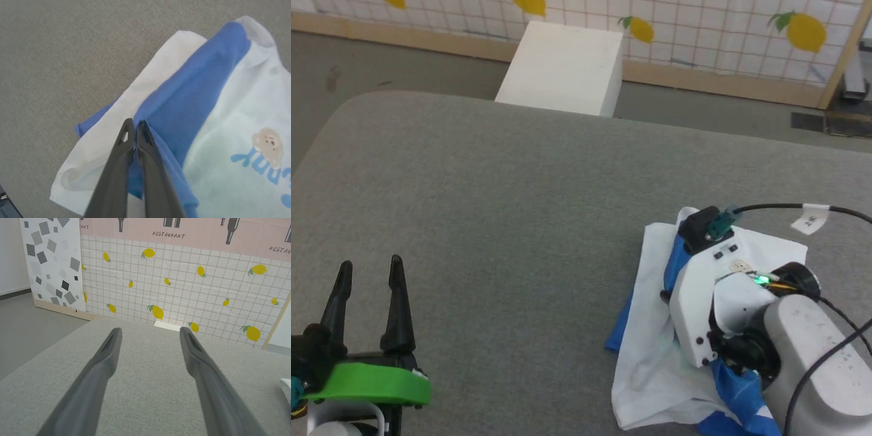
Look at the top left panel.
Camera distance of the surface at (216, 112)?
1) 15.2 cm
2) 7.1 cm
3) 3.3 cm
1

How far does the surface at (196, 14) lie from the point of view of this shot?
1) 11.4 cm
2) 27.6 cm
3) 7.3 cm
4) 17.7 cm
4

Depth reading at the surface at (75, 106)?
1) 8.1 cm
2) 15.8 cm
2

Find the distance between the surface at (65, 106) and the camera.
1) 8.6 cm
2) 15.8 cm
2

